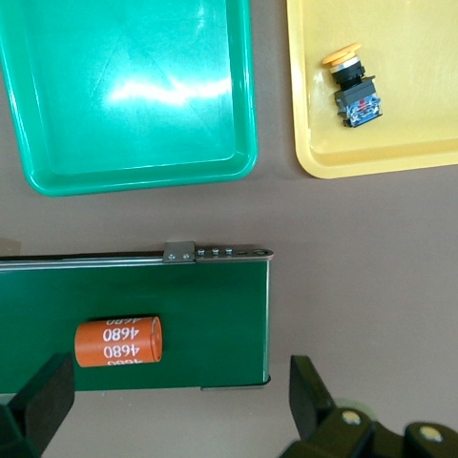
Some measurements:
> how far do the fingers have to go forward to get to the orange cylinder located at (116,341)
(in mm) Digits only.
203
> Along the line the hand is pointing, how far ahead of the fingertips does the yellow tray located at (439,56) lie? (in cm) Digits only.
25.6
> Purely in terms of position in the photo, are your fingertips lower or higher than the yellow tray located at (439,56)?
lower
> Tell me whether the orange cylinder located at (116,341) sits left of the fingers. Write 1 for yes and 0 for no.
1
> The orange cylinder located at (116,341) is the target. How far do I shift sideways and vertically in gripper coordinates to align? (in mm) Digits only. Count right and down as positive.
(-81, 76)
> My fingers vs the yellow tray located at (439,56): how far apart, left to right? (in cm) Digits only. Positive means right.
26.2
